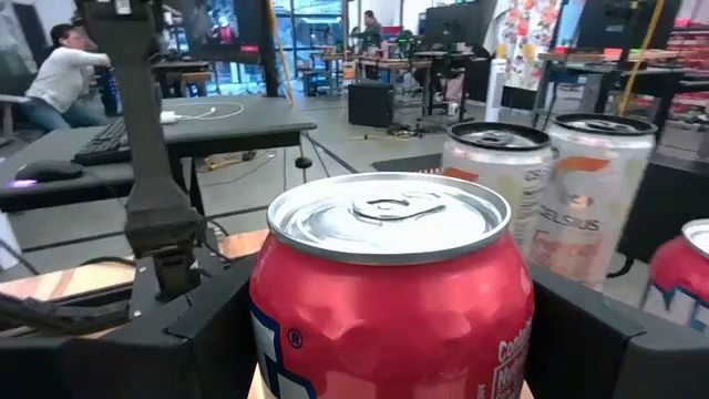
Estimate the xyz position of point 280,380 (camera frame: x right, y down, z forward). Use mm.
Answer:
(-14, 36, 72)

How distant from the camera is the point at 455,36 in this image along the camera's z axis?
4.503 metres

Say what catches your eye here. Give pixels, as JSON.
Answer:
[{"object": "person", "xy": [61, 72]}]

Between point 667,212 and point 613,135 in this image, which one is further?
point 667,212

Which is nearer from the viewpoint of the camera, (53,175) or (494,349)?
(494,349)

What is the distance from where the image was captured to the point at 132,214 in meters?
0.431

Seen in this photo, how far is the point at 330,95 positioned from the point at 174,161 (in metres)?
5.388

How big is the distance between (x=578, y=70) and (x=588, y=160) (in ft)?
9.497

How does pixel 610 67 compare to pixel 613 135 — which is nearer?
pixel 613 135

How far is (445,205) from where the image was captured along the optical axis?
0.085 m

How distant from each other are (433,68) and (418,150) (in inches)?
53.60

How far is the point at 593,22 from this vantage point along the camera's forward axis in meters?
2.392

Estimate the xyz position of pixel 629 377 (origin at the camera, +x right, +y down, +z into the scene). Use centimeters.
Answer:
(4.7, 2.9, 5.9)

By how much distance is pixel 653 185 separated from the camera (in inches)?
75.36

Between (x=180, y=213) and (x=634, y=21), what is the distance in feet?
8.753

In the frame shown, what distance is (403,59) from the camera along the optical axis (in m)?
4.703

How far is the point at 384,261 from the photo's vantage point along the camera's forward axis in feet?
0.206

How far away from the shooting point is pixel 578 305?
7.0 cm
